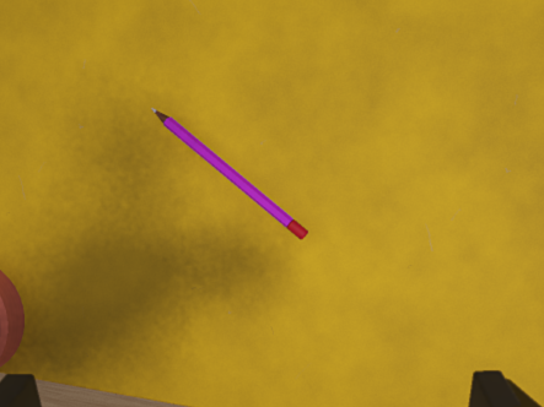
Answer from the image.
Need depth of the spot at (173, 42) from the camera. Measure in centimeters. 35.0 centimeters.
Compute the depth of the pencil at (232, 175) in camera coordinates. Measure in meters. 0.336 meters.
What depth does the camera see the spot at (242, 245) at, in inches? 13.6 inches.
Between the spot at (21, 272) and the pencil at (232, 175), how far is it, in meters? 0.181 meters.
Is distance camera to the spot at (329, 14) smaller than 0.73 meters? Yes.
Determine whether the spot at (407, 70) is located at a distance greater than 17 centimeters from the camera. Yes.
